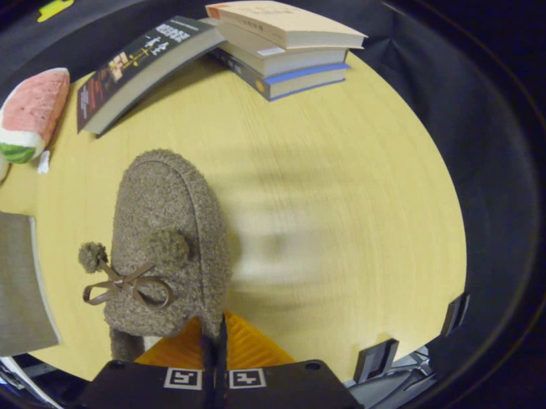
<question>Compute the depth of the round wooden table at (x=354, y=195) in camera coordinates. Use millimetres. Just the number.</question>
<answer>236</answer>
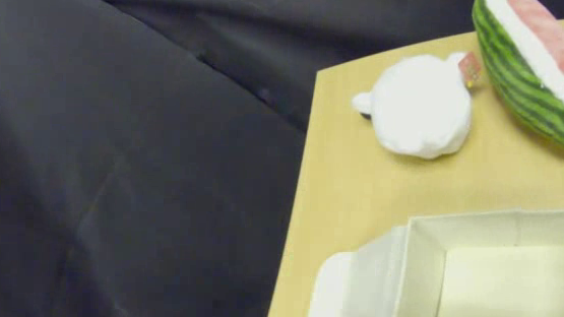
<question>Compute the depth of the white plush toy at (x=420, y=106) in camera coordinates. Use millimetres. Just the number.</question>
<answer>392</answer>
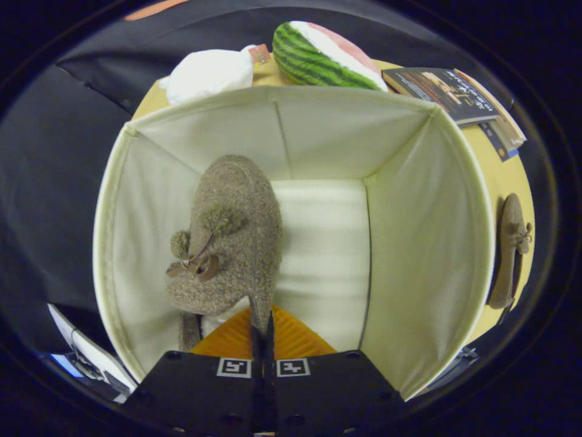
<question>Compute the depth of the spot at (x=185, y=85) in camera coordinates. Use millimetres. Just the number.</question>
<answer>175</answer>
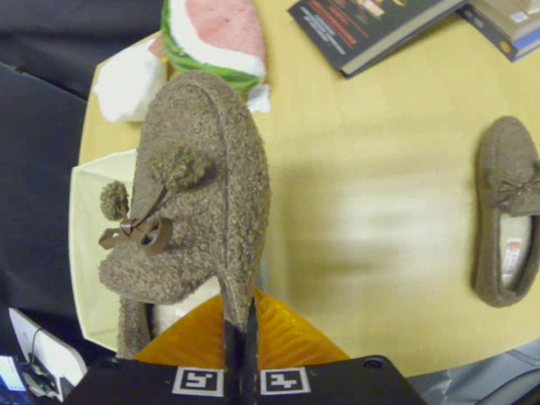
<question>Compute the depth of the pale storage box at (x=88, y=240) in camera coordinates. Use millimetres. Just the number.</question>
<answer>312</answer>
